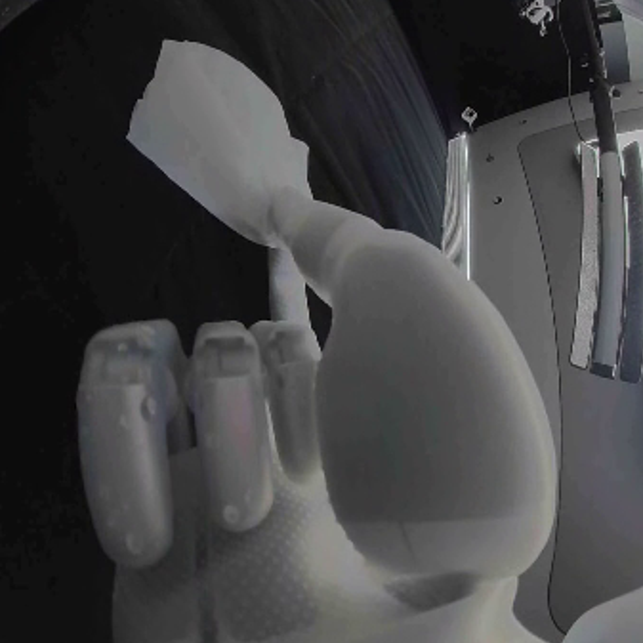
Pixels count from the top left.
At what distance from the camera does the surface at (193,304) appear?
54.2 cm
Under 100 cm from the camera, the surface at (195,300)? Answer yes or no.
yes
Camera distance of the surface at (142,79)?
40.4 cm
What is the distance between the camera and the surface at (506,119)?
186.3 cm
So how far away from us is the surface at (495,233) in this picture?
152.1 cm
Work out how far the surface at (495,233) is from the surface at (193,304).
186.7 cm
